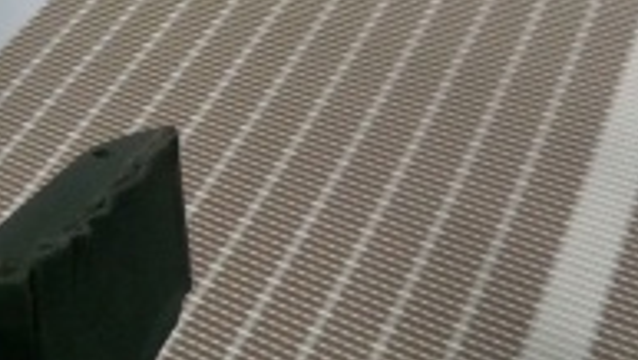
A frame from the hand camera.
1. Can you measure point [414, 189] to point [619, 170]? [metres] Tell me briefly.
Taking depth into account, point [414, 189] and point [619, 170] are 0.044 m apart.
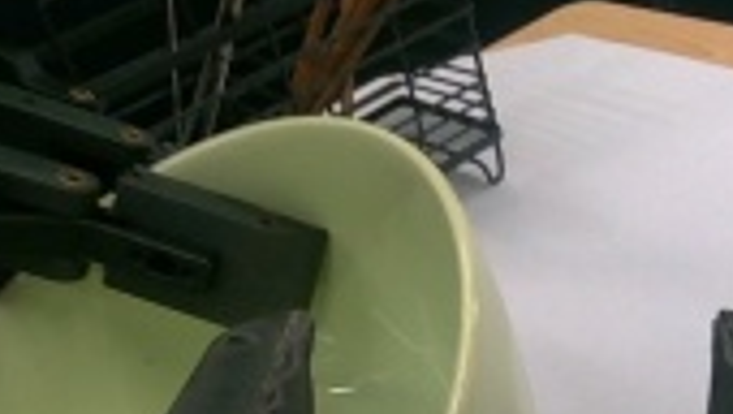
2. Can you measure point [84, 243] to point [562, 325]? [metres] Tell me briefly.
Taking depth into account, point [84, 243] and point [562, 325] are 0.232 m apart.
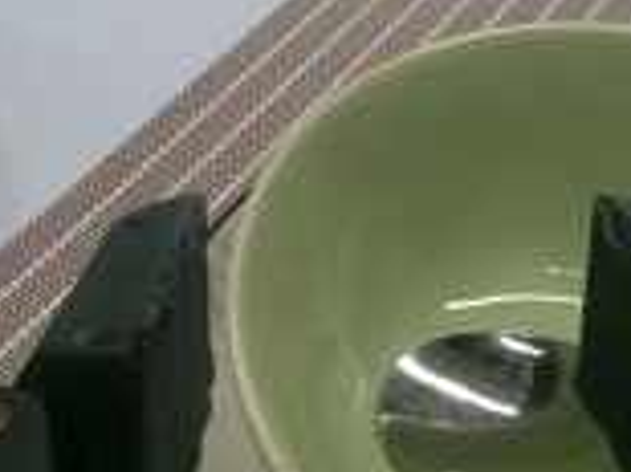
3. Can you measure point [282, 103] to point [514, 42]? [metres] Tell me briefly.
Taking depth into account, point [282, 103] and point [514, 42] are 0.107 m apart.
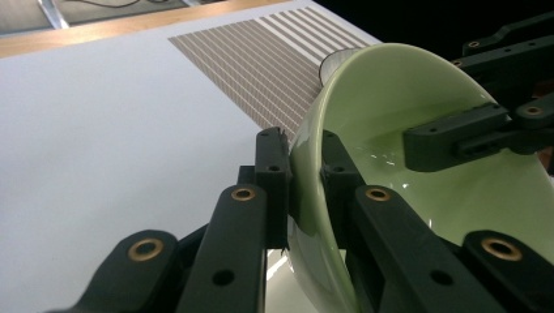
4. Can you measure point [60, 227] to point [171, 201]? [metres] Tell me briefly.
Taking depth into account, point [60, 227] and point [171, 201] are 0.077 m apart.
